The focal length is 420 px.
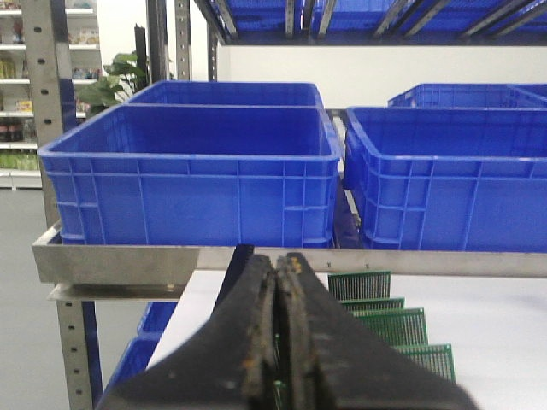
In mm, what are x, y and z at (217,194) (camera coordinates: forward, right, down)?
(596, -81, 12)

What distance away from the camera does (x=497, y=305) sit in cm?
54.1

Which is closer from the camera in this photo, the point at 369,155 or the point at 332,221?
the point at 369,155

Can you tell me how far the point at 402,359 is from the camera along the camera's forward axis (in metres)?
0.07

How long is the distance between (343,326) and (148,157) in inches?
20.76

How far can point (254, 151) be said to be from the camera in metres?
0.89

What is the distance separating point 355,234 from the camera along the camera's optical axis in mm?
668

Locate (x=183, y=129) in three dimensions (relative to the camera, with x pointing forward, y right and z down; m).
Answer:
(0.881, -0.191, -0.119)

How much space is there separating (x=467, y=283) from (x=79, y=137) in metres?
0.63

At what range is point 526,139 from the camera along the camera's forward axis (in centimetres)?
86.3

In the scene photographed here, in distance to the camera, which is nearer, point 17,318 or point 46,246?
point 46,246

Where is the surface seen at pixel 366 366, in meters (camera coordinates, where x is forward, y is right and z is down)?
(0.065, 0.014, 0.028)

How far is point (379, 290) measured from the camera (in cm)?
41.7

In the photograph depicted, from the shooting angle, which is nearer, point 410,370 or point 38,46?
point 410,370

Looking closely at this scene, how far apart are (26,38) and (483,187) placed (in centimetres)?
72.8

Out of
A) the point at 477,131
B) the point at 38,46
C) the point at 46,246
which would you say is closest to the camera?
the point at 46,246

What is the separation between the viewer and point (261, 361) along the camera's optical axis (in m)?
0.07

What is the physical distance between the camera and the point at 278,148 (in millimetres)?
881

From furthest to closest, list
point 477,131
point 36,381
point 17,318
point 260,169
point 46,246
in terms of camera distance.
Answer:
1. point 17,318
2. point 36,381
3. point 477,131
4. point 46,246
5. point 260,169

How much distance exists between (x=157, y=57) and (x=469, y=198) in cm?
104.0

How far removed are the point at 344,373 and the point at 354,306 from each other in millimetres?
312

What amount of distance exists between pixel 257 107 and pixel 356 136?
254 millimetres

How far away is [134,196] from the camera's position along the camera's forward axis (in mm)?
600
